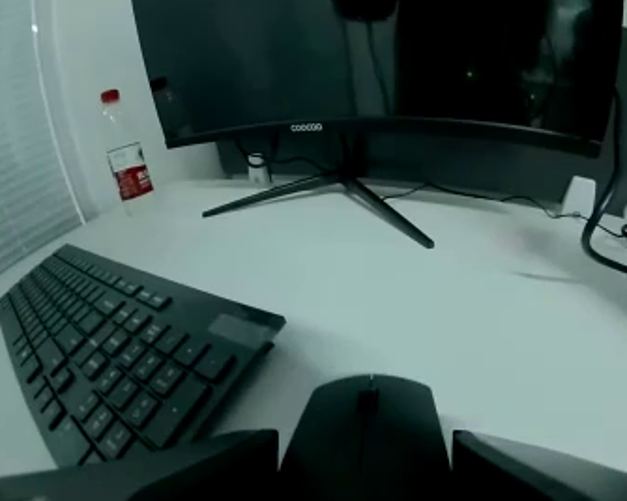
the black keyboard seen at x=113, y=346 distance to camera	16 centimeters
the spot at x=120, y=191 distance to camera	48 centimeters
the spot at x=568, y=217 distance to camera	29 centimeters
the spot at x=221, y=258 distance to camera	30 centimeters
